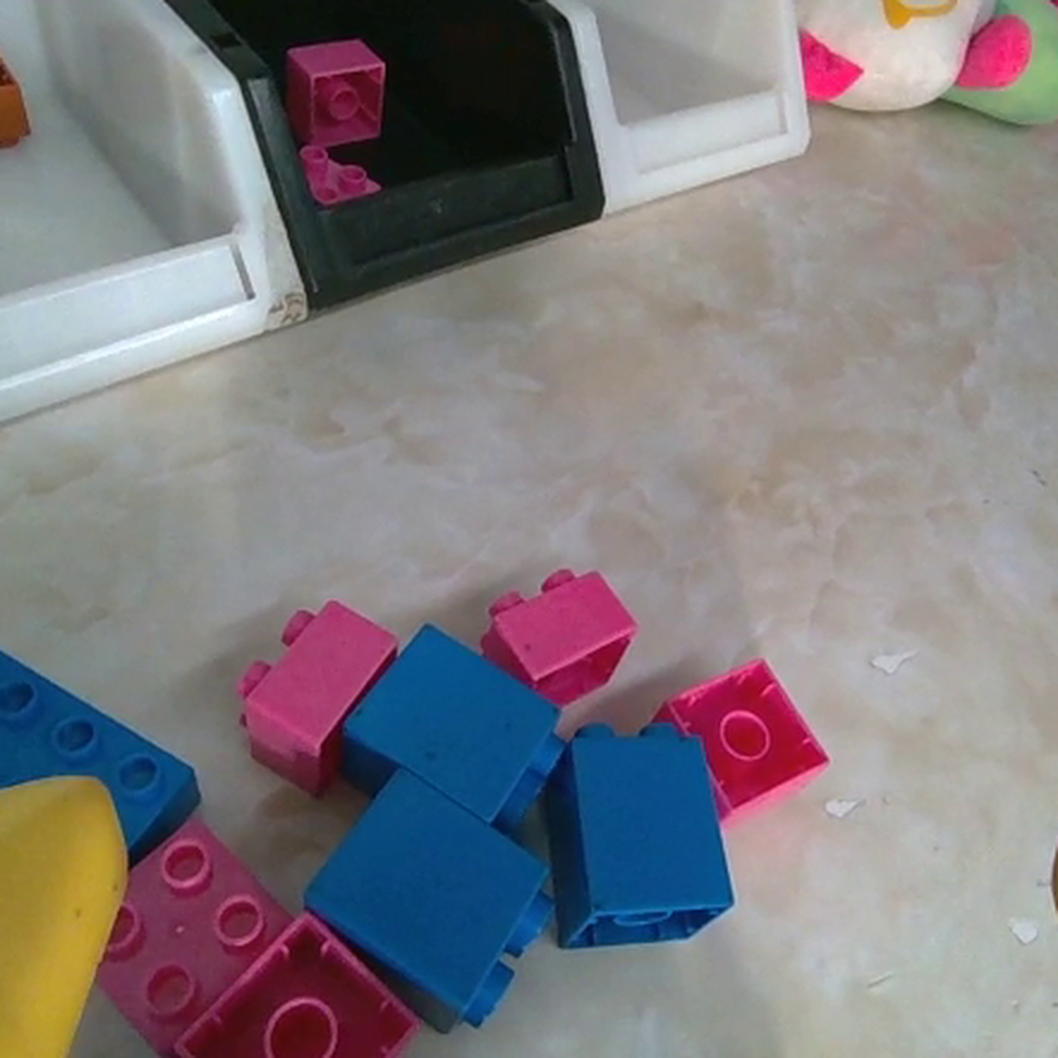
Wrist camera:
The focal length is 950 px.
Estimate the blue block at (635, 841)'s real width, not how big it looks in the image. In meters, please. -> 0.040 m
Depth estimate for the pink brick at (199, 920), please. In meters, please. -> 0.183 m
